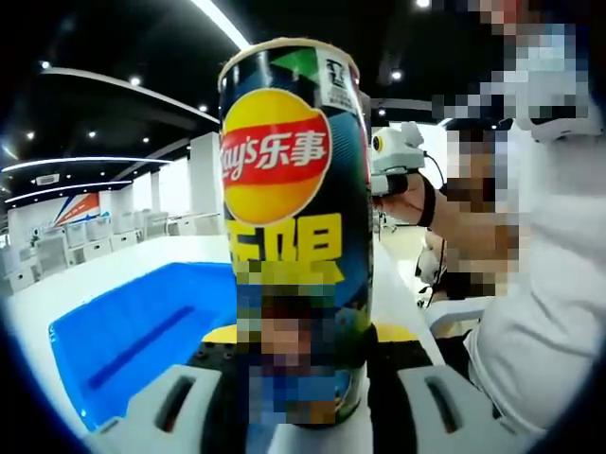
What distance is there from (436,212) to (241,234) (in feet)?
1.012

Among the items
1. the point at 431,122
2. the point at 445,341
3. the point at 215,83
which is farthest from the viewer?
the point at 431,122

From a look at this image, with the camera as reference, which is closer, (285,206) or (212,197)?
(285,206)

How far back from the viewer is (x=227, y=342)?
0.078 meters

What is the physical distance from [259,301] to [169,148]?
558.8 cm

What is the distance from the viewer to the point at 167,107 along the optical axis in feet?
7.547

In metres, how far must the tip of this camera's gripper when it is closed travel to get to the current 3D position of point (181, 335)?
0.178

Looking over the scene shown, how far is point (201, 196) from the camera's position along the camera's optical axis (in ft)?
12.435

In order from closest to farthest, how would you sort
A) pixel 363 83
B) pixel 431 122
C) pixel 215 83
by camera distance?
pixel 215 83, pixel 363 83, pixel 431 122

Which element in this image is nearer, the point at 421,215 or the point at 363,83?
the point at 421,215

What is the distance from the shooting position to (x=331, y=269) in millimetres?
61

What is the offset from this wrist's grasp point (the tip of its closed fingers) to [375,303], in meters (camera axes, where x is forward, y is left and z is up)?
(0.124, -0.091, -0.048)

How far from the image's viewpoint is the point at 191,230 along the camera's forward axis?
2623mm

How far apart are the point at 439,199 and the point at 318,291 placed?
0.972 ft

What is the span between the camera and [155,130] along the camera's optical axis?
2877 mm

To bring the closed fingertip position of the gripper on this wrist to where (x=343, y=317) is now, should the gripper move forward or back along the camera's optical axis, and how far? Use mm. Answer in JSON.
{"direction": "back", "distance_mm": 58}

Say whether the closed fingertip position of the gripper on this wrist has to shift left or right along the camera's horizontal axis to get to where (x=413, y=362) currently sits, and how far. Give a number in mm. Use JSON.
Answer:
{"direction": "right", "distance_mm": 44}

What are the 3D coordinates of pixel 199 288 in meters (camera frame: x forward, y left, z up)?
(0.234, 0.151, -0.078)

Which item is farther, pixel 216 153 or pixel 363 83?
pixel 216 153

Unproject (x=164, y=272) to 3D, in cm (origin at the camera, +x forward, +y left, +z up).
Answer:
(21.1, 19.6, -5.7)

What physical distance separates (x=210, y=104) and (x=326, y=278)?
395.7cm

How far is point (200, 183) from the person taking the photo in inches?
147.94

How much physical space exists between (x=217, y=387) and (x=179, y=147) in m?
5.442

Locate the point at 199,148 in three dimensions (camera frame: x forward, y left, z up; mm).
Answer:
(3664, 2454, 1810)

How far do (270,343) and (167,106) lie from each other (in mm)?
3985

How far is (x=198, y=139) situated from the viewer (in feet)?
11.953

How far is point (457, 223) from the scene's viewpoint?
0.268m
